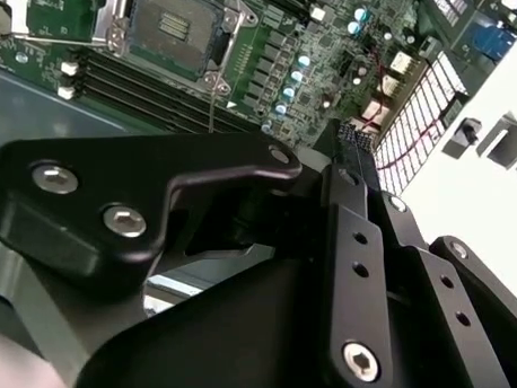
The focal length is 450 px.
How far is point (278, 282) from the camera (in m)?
0.087
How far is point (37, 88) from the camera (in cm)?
34.6
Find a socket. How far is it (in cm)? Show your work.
Position in the image: (182, 12)
Opposite edges: (134, 10), (210, 46)
Span in the image = √((210 - 134)² + (46 - 10)²) = 84 px
True span ≈ 5.6 cm
Distance = focal length · true span / span in the image = 450 · 5.6 / 84 = 30.0 cm
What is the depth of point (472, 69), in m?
0.227
